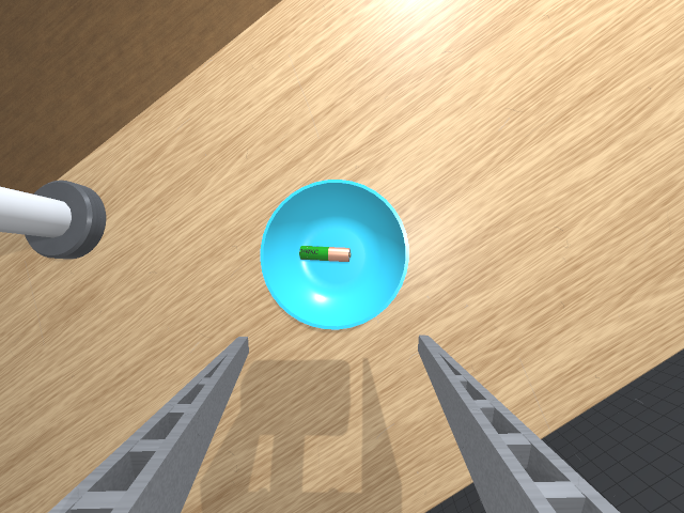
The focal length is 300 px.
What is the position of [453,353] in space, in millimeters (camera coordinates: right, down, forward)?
(109, 94, 289)

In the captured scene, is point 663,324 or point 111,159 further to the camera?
point 111,159

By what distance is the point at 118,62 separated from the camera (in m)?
1.417

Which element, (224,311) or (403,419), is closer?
(403,419)

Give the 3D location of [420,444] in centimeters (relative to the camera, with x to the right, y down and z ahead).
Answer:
(7.6, 18.1, 28.7)

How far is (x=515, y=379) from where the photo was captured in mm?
280

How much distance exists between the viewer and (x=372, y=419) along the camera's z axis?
29.4 centimetres

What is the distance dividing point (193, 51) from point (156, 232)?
1.457m

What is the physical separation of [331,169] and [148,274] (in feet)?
0.783

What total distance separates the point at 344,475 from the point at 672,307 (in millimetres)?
343

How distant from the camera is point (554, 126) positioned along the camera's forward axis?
29.1cm

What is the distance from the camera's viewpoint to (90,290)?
345mm

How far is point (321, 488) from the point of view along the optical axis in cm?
29.6

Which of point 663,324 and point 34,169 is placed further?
point 34,169

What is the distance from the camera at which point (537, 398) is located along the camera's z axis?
10.88 inches

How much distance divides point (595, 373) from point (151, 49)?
75.98 inches

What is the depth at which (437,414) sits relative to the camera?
287 mm
